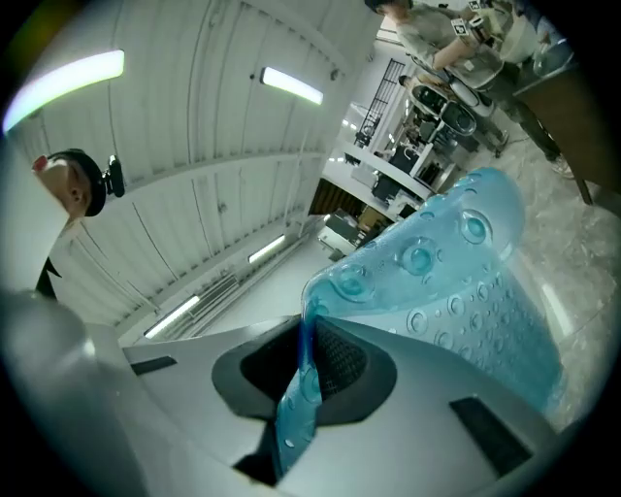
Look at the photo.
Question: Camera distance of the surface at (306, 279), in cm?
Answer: 450.0 cm

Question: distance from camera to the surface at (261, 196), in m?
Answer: 2.594 m

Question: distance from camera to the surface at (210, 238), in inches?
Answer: 83.2 in

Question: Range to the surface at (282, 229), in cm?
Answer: 393.9 cm

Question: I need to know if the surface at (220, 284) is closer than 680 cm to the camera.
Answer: yep

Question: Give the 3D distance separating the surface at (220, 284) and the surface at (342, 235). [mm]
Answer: 3335 mm

